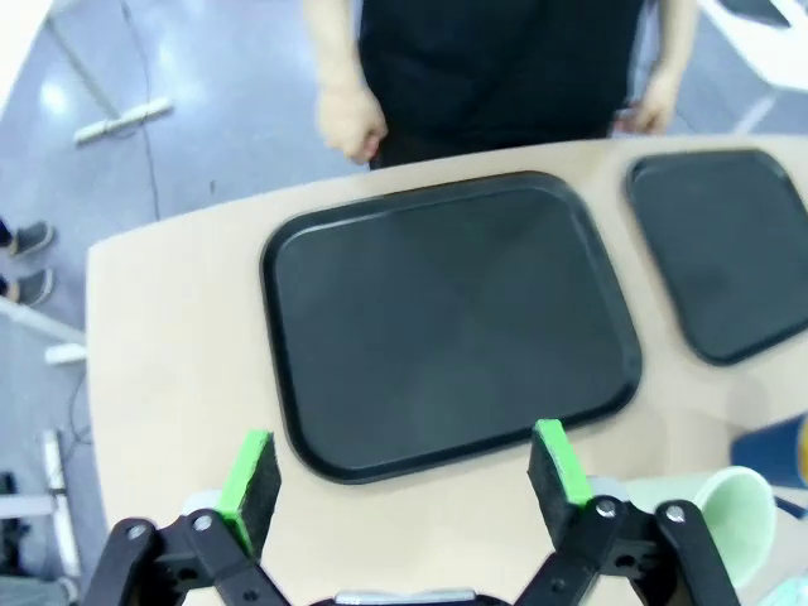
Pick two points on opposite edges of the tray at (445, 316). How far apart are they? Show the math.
Actual size ≈ 26.6 cm
Edges: (416, 190), (477, 453)
Size in pixels = √((477 − 416)² + (453 − 190)²) = 270 px
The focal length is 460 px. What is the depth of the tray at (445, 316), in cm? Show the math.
Depth = focal length × actual size ÷ size in pixels = 460 × 26.6 ÷ 270 = 45.3 cm
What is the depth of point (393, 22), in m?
0.439
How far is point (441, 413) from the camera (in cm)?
40.4
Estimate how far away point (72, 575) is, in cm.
101.3
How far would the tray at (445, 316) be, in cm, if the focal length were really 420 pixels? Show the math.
Depth = focal length × actual size ÷ size in pixels = 420 × 26.6 ÷ 270 = 41.4 cm
